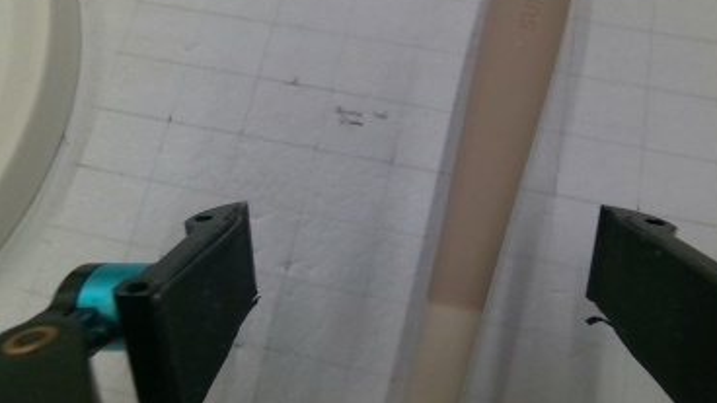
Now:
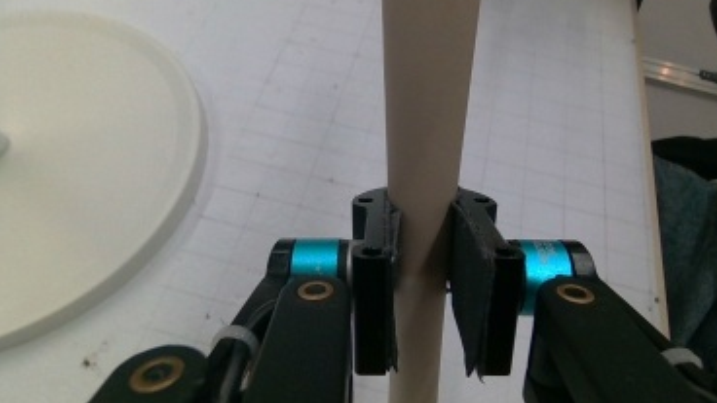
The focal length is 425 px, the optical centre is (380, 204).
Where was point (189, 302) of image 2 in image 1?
hidden
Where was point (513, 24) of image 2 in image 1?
out of view
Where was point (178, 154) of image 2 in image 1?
[17, 56]
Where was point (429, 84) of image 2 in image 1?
moved
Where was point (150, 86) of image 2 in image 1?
out of view
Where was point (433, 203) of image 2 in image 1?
moved
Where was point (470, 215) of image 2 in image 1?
on the gripper
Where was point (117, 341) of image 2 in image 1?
out of view
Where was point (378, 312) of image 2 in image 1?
on the gripper
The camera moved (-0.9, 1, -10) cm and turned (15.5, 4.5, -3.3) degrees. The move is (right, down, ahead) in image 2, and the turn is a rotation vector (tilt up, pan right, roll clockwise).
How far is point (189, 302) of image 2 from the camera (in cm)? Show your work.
Same point in image 1: hidden, so can't triangulate
Depth by eye ≈ 20.0 cm
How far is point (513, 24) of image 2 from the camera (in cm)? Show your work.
Same point in image 1: out of view, so can't triangulate
Depth by eye ≈ 31.1 cm
